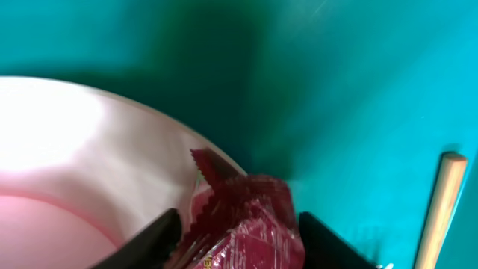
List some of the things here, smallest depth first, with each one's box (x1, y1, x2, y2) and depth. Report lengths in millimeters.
white plate: [0, 77, 243, 269], 95 mm
wooden stick: [415, 153, 467, 269], 100 mm
pink bowl: [0, 196, 116, 269], 110 mm

